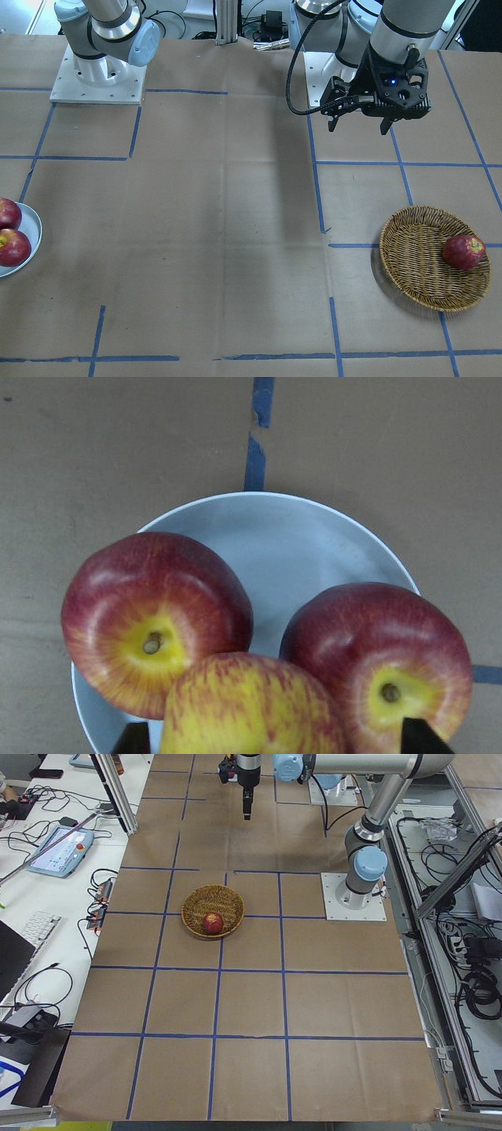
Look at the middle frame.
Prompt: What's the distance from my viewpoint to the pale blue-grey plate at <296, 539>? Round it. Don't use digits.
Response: twenty-two centimetres

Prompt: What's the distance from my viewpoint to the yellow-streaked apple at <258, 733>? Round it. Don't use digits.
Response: eleven centimetres

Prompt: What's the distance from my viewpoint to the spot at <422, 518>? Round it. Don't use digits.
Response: twenty-three centimetres

